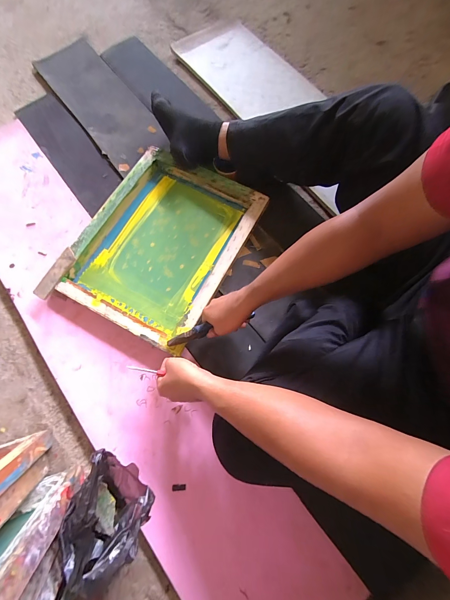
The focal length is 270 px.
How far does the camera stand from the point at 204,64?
863mm

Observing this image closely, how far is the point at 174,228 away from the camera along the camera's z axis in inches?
27.66

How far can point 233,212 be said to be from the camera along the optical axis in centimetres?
71.7

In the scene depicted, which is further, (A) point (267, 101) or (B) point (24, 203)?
(A) point (267, 101)

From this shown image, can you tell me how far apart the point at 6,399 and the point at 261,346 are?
0.581 m

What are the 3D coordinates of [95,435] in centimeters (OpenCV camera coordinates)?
(-27.1, 28.4, 55.5)

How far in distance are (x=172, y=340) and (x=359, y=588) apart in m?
0.543

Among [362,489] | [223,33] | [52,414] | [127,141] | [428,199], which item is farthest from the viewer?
[223,33]

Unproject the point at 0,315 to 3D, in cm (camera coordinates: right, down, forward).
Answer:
(-55.3, 3.9, 65.7)

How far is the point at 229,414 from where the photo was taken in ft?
1.295

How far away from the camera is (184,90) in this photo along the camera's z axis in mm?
831

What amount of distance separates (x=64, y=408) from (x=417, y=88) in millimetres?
1403

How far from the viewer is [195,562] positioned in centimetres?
47.5

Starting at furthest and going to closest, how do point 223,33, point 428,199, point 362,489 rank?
point 223,33, point 428,199, point 362,489

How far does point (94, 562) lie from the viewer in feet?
1.215

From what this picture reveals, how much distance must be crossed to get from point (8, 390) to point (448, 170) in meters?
0.855

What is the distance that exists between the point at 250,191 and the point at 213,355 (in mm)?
424

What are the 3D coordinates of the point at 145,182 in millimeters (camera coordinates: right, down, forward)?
(-219, -324, 732)

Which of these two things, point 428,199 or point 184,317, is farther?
point 184,317

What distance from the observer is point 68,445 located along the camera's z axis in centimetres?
56.5

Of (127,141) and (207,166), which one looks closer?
(207,166)

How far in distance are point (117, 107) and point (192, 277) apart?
2.084ft

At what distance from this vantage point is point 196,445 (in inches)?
21.94
